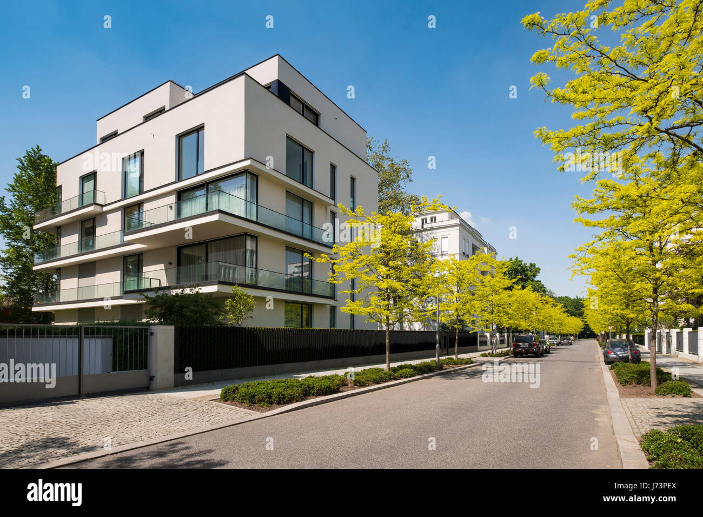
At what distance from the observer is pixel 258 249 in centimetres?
2283

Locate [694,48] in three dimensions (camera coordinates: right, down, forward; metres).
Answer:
(4.98, -3.05, 6.12)

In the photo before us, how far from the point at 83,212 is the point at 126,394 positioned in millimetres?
23374

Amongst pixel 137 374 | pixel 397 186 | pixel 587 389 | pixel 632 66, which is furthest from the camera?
pixel 397 186

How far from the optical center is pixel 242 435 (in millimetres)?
7422

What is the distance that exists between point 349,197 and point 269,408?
76.7ft

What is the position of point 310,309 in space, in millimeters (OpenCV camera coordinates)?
(-2591, 3209, 26750)

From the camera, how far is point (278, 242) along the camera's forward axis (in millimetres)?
24312

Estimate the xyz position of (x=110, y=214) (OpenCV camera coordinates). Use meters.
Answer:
(-16.66, -3.00, 29.08)

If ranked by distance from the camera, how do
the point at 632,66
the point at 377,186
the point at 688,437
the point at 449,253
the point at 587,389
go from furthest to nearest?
the point at 449,253 > the point at 377,186 > the point at 587,389 > the point at 632,66 > the point at 688,437

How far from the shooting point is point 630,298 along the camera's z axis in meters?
13.1

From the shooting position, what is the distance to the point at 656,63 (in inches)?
263

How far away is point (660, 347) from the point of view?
44.6 m

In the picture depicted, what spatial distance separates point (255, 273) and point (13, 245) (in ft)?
101

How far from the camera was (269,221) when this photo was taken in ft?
75.3

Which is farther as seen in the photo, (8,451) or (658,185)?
(658,185)

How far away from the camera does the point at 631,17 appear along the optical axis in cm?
701

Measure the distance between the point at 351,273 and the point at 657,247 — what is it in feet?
34.0

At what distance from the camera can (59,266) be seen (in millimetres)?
32375

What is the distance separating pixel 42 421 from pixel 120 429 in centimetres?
189

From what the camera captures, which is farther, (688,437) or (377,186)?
(377,186)

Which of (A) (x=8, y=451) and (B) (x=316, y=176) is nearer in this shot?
(A) (x=8, y=451)
